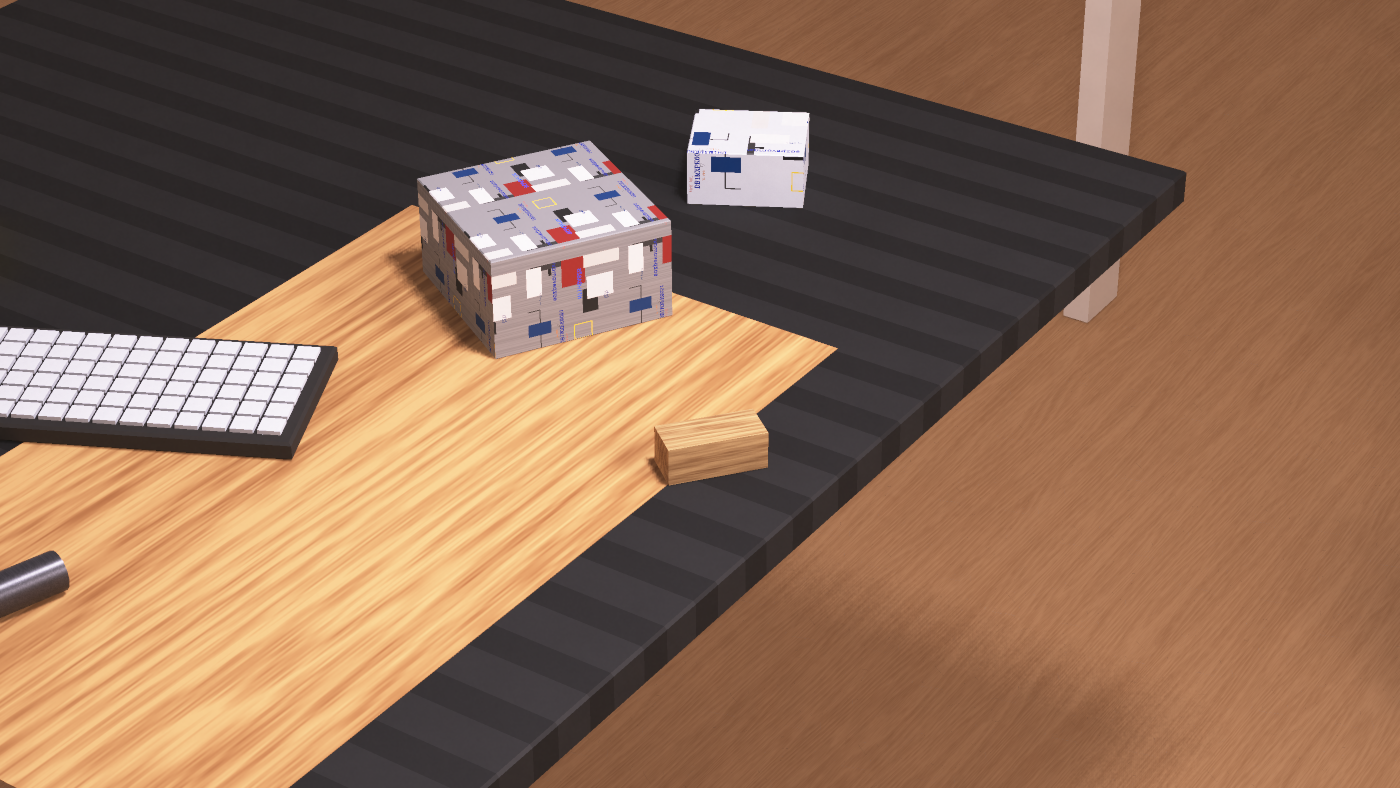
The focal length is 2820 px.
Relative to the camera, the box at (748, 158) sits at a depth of 2.17m.
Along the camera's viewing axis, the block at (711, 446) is 1.86m out.
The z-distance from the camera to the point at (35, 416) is 1.91m.
